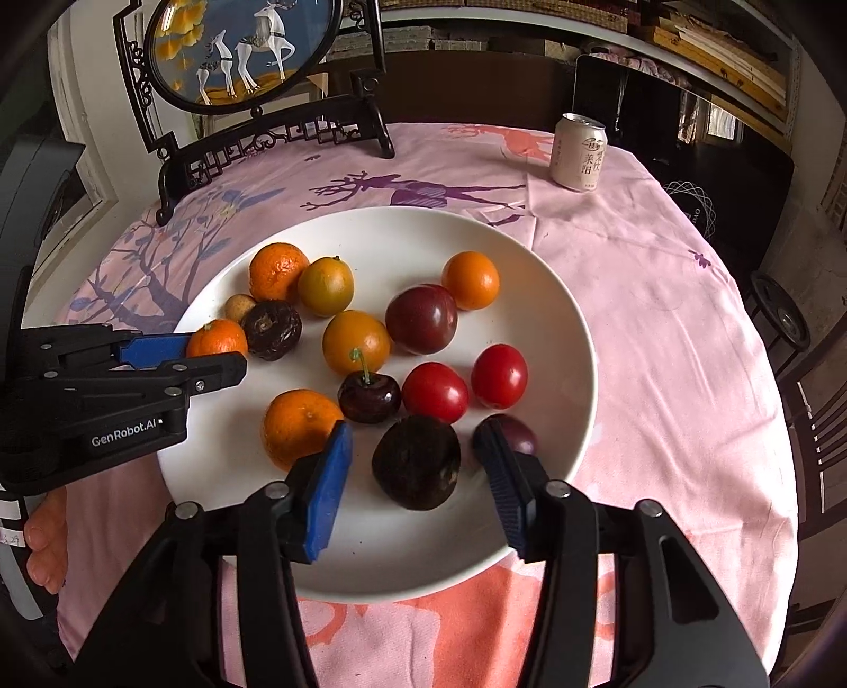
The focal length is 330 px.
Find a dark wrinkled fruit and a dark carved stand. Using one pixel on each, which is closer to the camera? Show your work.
Dark wrinkled fruit: pixel (416, 461), depth ~ 11.1 cm
Dark carved stand: pixel (276, 133), depth ~ 39.4 cm
Depths: 11.1 < 39.4
Answer: dark wrinkled fruit
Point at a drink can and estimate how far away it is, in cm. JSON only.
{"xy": [580, 154], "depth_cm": 28.9}
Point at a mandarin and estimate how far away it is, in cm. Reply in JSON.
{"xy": [217, 339], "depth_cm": 15.2}
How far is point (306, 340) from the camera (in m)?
0.200
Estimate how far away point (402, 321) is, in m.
0.168
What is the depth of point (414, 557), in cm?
11.3
